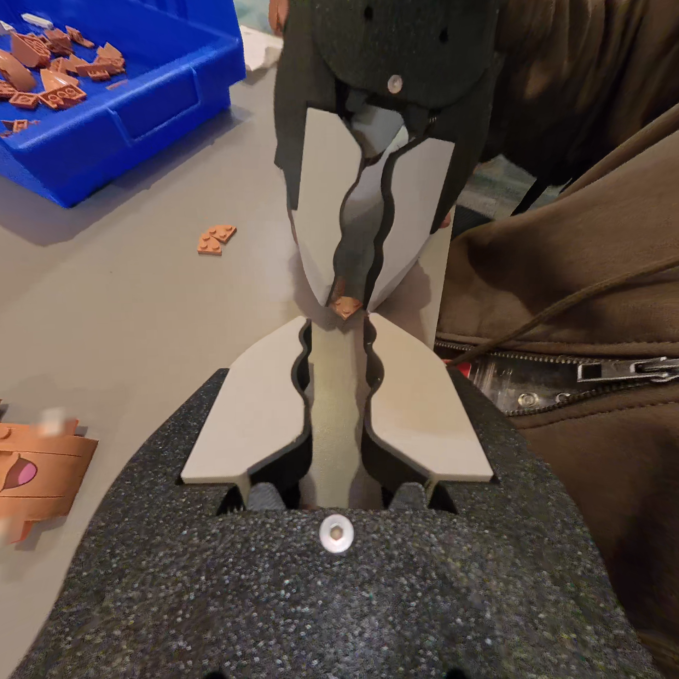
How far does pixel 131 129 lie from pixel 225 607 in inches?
10.89

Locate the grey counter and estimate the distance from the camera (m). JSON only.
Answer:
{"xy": [128, 312], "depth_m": 0.175}

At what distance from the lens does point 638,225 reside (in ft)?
0.430

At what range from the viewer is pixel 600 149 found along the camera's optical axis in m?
0.248

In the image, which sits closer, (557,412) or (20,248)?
(557,412)

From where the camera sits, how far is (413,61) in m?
0.112

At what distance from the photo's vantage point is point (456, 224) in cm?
39.0

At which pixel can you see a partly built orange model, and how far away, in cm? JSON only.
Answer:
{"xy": [40, 474], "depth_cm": 11.7}

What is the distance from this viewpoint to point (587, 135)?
24.9 cm

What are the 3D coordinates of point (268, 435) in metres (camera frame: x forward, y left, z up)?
(0.071, 0.018, -0.024)

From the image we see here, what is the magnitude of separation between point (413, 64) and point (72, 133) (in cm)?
20.0

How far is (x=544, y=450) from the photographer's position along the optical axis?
0.132 m

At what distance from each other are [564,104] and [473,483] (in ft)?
1.012

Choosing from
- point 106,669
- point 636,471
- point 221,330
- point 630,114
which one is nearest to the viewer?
point 106,669

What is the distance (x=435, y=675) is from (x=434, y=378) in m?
0.063

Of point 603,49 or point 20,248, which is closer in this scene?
point 20,248

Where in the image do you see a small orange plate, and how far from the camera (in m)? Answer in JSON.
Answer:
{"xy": [344, 305], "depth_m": 0.178}

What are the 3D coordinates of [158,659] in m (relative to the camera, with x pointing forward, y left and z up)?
(0.038, 0.024, -0.042)

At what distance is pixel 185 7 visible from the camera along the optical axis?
241 millimetres

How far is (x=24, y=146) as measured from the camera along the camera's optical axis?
6.18 inches
